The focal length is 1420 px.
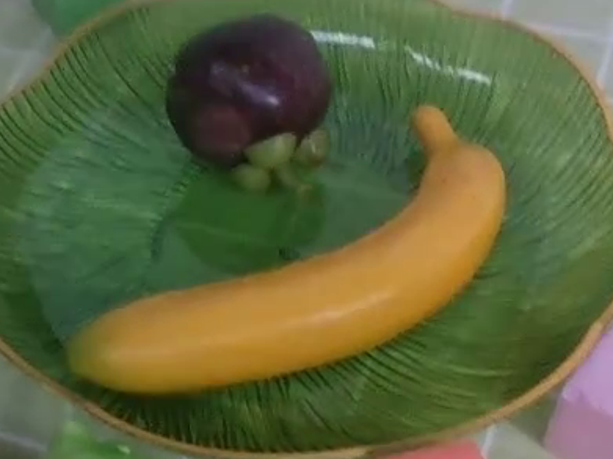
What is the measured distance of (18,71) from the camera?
24.75 inches

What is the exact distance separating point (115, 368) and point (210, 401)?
0.044m

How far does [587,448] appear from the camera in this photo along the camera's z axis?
0.482 meters

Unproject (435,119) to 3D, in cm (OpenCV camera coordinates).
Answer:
(4.8, -4.1, 56.2)

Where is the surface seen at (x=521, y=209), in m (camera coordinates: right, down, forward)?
(0.081, -0.007, 0.560)

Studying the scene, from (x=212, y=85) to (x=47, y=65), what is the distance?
0.283 feet

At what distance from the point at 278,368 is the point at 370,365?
47mm

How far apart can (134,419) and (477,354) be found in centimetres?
12.5

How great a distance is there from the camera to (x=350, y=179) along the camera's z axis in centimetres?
57.2

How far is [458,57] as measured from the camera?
590mm

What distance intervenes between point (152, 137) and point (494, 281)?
5.98 inches

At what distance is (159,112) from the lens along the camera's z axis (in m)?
0.596

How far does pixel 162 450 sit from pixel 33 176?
131 millimetres

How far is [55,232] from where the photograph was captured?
54.7cm

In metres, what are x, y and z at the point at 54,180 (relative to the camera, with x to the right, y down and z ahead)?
(-0.099, -0.020, 0.560)

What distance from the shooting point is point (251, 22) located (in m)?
0.543

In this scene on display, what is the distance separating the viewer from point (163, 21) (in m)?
0.591

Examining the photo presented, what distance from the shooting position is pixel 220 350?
466 mm
